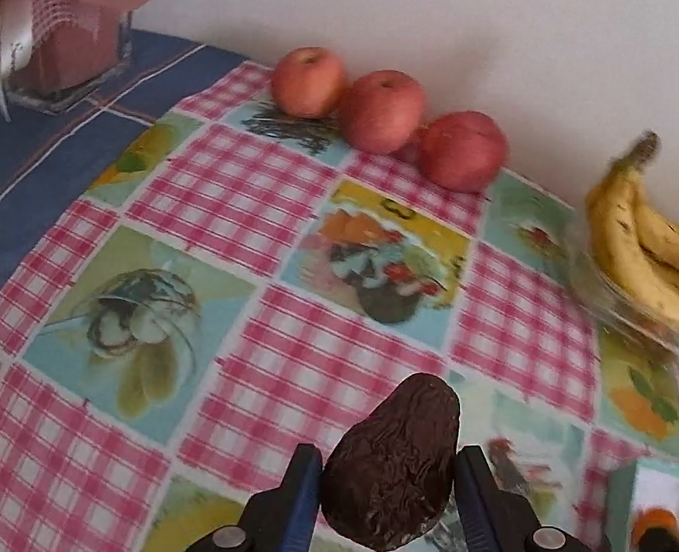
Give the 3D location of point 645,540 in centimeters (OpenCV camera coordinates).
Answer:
(13.3, 11.1, 12.6)

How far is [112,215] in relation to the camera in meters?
0.278

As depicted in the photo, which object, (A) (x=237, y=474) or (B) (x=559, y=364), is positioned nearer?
(A) (x=237, y=474)

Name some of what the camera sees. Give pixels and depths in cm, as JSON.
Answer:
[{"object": "tablecloth", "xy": [264, 353], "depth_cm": 24.5}]

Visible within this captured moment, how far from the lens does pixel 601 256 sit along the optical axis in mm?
282

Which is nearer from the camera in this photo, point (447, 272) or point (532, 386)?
point (532, 386)

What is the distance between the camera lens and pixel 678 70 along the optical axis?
0.897 ft

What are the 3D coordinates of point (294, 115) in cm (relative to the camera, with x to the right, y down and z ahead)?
(-4.3, -14.9, 37.8)

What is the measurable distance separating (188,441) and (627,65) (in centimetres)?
45.2

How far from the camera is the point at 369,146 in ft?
1.192

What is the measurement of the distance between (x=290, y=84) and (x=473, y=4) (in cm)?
18.1

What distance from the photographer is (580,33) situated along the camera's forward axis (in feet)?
0.991

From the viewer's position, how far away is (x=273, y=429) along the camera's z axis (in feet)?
0.724

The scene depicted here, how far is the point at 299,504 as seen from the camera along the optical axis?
0.275 feet

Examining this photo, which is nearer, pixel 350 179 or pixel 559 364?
pixel 559 364

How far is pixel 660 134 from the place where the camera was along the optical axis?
0.322m

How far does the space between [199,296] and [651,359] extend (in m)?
0.376

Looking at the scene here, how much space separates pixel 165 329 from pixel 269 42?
344 mm
